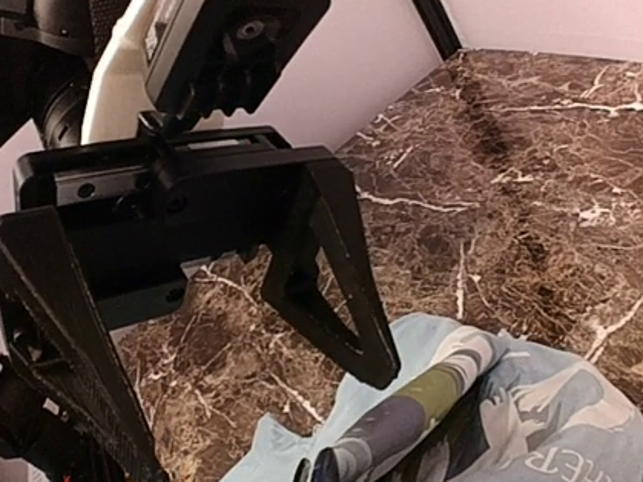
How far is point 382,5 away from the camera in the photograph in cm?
75.3

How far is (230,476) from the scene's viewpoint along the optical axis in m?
0.385

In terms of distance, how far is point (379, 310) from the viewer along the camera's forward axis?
17.1 cm

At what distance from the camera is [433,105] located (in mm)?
676

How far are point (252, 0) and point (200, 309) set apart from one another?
52.4cm

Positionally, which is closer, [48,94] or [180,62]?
[180,62]

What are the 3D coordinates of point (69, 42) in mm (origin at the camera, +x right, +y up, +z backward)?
(-101, 82, -187)

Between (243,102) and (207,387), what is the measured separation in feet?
1.286

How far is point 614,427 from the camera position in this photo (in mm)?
219

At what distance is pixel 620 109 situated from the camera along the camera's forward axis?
0.465m

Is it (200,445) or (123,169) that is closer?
(123,169)

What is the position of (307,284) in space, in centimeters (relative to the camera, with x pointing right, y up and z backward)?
(-0.5, -1.7, -20.8)

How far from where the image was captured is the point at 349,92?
2.481ft

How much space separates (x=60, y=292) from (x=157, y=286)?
61mm

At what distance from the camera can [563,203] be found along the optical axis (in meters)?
0.421

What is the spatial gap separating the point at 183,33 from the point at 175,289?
0.339 feet

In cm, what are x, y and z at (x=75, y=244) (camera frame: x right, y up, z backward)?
(-8.0, -0.1, -15.8)

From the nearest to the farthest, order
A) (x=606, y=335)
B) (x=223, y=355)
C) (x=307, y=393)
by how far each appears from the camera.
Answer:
1. (x=606, y=335)
2. (x=307, y=393)
3. (x=223, y=355)

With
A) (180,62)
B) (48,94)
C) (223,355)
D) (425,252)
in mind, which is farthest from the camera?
(223,355)

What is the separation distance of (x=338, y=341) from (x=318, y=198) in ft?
0.168

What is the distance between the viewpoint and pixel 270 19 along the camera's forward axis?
0.404ft

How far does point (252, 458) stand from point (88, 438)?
23.7cm

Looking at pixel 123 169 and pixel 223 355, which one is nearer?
pixel 123 169
